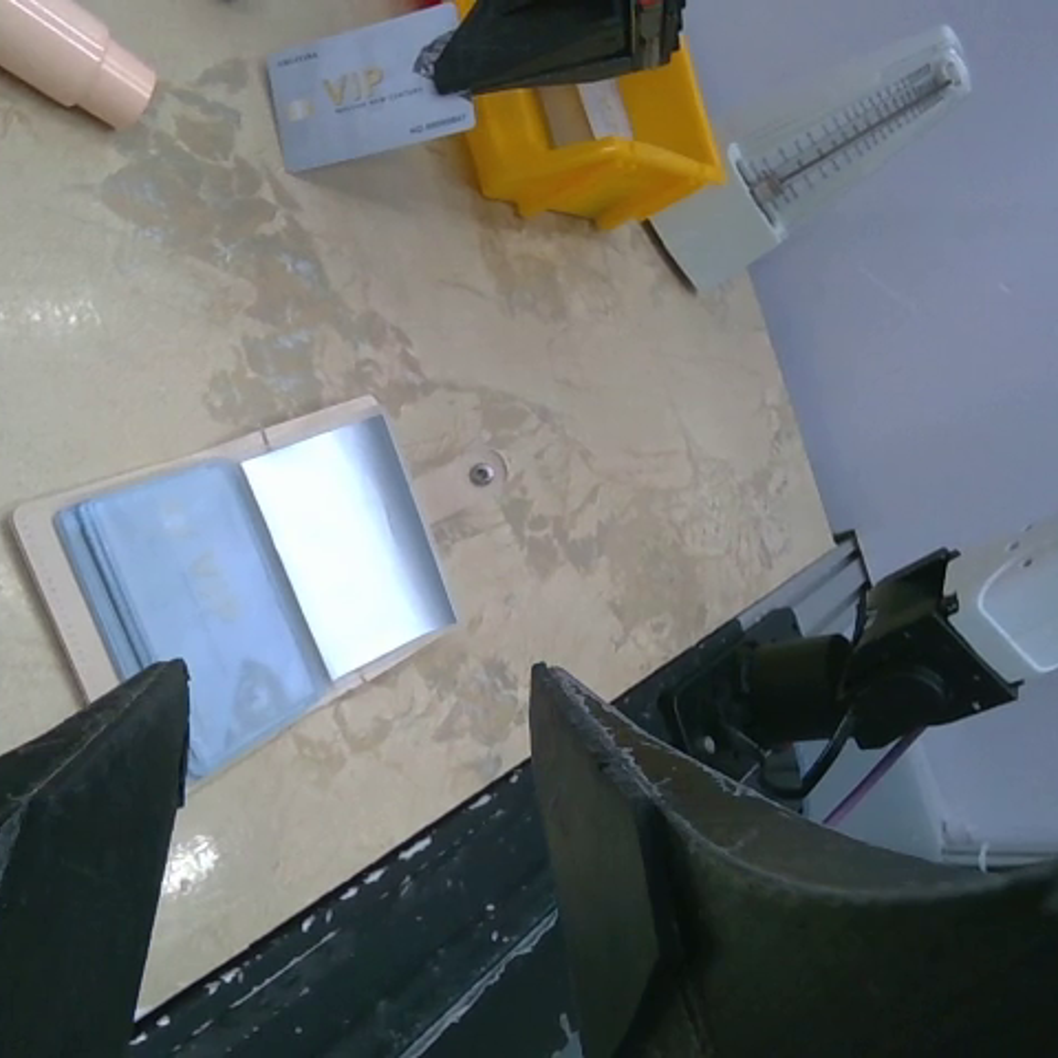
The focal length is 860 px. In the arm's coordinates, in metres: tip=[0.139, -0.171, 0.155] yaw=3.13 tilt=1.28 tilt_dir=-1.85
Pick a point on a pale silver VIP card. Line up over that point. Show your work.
Pale silver VIP card: at (353, 93)
Going straight down, the gripper lands at: (38, 740)
Offset right in the image ≈ 0.082 m
Offset up in the image ≈ 0.275 m
Image right, in the arm's axes = (cos(yaw), sin(yaw)) = (cos(3.13), sin(3.13)) = (-1.000, 0.012)
Image up, in the arm's axes = (-sin(yaw), cos(yaw)) = (-0.012, -1.000)
Move = offset right × image right + offset up × image up = 0.082 × (-1.000, 0.012) + 0.275 × (-0.012, -1.000) = (-0.085, -0.274) m
Target = tip + move = (0.139, -0.171) + (-0.085, -0.274) = (0.054, -0.445) m
Length of the move = √((-0.085)² + (-0.274)²) = 0.287 m
Lined up before the move (within 0.02 m)? 0.287 ≥ 0.02, so no
